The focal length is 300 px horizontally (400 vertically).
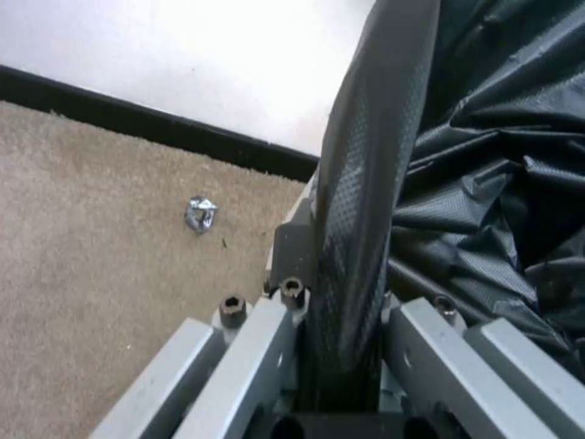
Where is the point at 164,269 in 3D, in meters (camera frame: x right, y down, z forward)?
(-0.196, 0.054, 0.455)

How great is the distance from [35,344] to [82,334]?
5.0cm

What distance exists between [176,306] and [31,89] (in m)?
0.372

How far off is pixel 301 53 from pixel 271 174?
0.200m

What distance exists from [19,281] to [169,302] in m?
0.190

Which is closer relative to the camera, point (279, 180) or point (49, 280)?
point (49, 280)

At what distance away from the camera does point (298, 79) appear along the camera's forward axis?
1.594 feet

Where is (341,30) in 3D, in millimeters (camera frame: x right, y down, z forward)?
(71, -210, 435)

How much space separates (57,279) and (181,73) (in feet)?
0.945

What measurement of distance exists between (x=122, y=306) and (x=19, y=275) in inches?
5.27

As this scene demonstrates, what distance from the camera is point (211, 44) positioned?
0.450 meters

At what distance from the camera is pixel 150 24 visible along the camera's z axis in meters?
0.430

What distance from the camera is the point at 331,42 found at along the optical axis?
44.7 centimetres

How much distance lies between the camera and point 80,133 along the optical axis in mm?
516

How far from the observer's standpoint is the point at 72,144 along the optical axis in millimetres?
503

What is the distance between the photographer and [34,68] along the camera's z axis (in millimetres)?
473

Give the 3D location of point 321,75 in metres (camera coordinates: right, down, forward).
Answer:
(0.046, -0.177, 0.482)

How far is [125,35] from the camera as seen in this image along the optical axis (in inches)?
17.32

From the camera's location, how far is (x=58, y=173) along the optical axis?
47.4 centimetres

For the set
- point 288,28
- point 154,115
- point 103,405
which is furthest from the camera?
point 154,115

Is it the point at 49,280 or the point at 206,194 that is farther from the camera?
the point at 206,194

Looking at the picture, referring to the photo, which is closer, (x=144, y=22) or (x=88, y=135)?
(x=144, y=22)

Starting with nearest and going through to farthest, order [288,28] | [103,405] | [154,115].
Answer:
1. [103,405]
2. [288,28]
3. [154,115]
